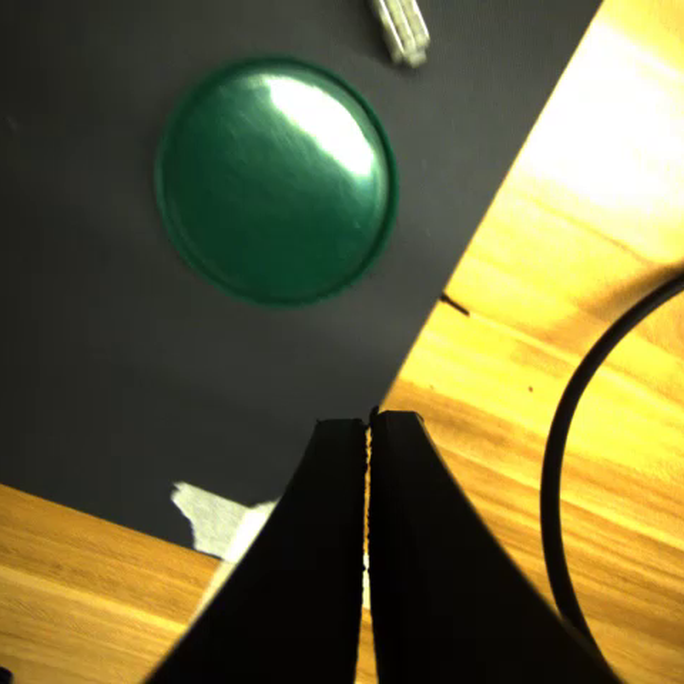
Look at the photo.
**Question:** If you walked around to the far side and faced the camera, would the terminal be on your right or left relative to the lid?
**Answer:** left

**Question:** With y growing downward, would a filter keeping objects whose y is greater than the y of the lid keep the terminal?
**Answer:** no

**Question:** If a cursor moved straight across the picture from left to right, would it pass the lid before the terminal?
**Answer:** yes

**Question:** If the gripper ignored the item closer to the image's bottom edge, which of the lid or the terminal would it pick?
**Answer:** the terminal

